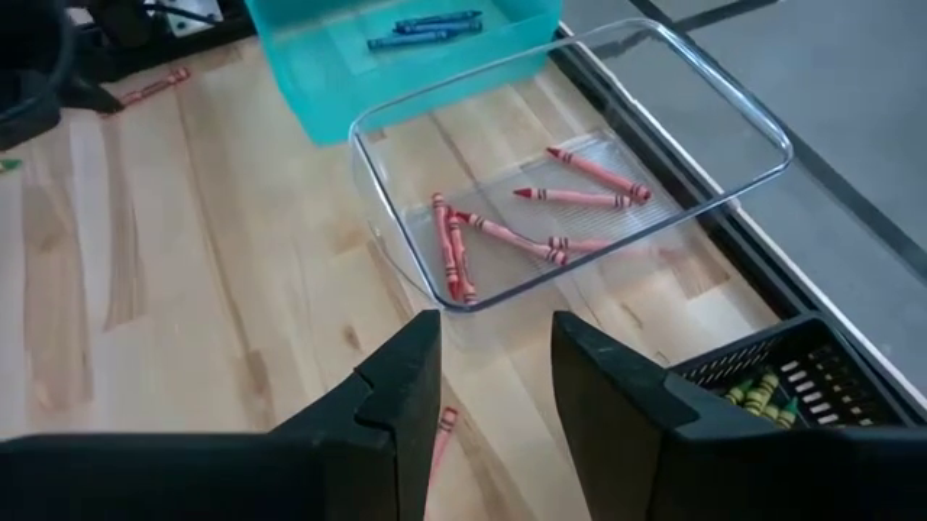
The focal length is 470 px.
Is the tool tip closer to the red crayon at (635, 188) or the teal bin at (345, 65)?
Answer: the red crayon
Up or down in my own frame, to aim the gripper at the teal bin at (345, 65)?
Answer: up
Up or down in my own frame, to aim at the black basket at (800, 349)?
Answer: down
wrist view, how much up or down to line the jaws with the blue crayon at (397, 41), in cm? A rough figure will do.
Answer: up by 9 cm
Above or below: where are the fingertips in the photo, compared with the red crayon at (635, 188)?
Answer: below
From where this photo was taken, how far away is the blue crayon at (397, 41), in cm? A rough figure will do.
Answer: 48 cm
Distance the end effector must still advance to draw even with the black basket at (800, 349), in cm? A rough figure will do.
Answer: 15 cm
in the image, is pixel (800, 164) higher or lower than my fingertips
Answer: higher
